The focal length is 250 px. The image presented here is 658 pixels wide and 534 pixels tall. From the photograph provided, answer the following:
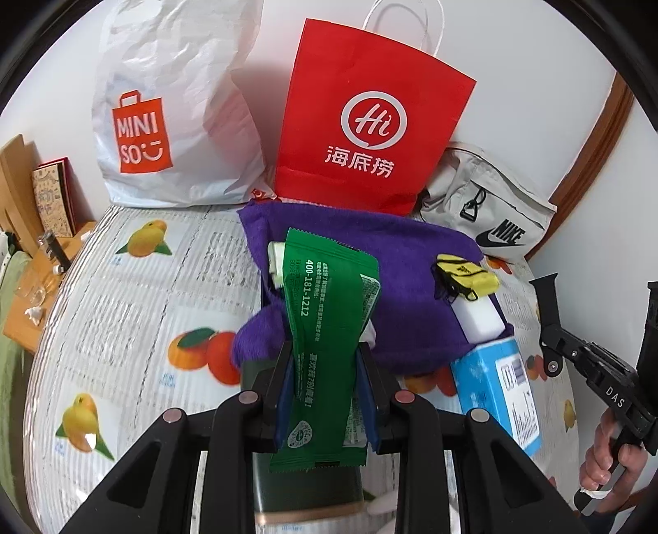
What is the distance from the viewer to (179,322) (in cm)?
22.5

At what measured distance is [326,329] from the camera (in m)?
0.11

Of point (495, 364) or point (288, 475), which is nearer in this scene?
point (288, 475)

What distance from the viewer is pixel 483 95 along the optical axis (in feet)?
0.99

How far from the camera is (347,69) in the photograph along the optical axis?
0.21 m

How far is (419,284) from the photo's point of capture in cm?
33.4

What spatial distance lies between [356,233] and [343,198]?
0.07 metres

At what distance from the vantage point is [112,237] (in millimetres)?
251

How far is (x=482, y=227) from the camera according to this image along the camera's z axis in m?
0.38

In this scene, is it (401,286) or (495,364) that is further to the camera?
(401,286)

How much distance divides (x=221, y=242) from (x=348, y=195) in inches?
7.81

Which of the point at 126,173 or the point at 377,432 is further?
the point at 126,173

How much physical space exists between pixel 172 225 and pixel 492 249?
0.55 meters

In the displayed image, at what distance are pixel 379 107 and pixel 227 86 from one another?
7.16 inches

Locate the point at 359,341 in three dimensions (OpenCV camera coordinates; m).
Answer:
(0.016, 0.027, 0.119)

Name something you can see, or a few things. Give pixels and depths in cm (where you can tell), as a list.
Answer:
- red paper bag (370, 123): 27.2 cm
- green snack packet (329, 312): 11.5 cm
- purple towel (411, 263): 35.4 cm
- Miniso bag (173, 107): 16.8 cm
- wooden stand (25, 296)

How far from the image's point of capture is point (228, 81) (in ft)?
0.60

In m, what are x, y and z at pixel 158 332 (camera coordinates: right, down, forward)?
(-0.167, 0.047, 0.212)
